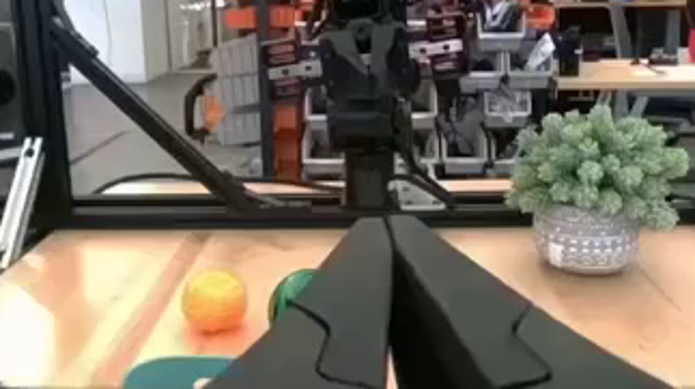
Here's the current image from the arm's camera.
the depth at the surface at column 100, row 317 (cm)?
approx. 57.6 centimeters

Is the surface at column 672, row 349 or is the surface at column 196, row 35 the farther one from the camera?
the surface at column 196, row 35

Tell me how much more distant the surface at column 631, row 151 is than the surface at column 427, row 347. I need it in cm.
approx. 51.4 centimeters

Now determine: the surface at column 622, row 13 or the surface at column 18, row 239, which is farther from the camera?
the surface at column 622, row 13

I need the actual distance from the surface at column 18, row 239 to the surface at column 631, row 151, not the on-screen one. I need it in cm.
approx. 58.7 centimeters

